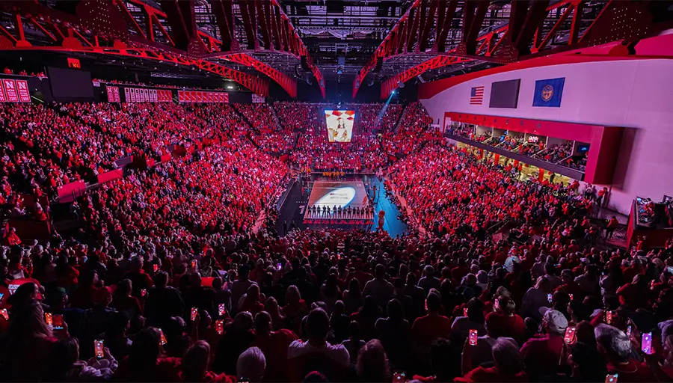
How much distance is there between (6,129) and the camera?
544 inches

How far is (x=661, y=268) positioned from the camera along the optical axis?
677 centimetres

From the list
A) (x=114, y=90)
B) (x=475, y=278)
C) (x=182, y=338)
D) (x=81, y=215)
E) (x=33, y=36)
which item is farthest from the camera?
(x=114, y=90)

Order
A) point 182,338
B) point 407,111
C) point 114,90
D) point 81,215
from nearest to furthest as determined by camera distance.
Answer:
1. point 182,338
2. point 81,215
3. point 114,90
4. point 407,111

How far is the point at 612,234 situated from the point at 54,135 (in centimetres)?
2391

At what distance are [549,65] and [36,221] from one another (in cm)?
2383

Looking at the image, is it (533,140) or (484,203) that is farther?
(533,140)

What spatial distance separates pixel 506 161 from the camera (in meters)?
23.1

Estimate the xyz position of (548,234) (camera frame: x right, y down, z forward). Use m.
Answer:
(8.00, 1.62, 12.27)

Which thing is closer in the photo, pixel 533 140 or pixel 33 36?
pixel 33 36

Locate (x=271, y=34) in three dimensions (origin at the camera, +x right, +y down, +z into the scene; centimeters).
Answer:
(-180, -439, 907)

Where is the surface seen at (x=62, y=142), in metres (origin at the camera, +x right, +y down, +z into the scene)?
(-12.39, -2.21, 14.70)

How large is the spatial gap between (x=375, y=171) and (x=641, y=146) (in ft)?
68.1

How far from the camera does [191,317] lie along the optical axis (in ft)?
14.1

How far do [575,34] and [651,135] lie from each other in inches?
340

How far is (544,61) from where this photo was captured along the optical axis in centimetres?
1806

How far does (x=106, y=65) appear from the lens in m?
25.0

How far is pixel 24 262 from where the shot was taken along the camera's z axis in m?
6.24

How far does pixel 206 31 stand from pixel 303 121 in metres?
26.0

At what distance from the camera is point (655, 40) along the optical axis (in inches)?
416

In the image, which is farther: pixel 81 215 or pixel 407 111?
pixel 407 111

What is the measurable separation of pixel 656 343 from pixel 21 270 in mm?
8742

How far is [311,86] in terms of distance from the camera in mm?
42969
